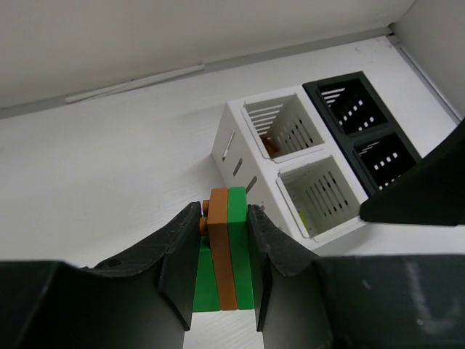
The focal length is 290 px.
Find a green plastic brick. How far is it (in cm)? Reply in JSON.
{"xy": [236, 196], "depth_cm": 14.8}
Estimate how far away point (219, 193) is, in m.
0.151
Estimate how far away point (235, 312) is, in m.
0.362
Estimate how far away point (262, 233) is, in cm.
10.0
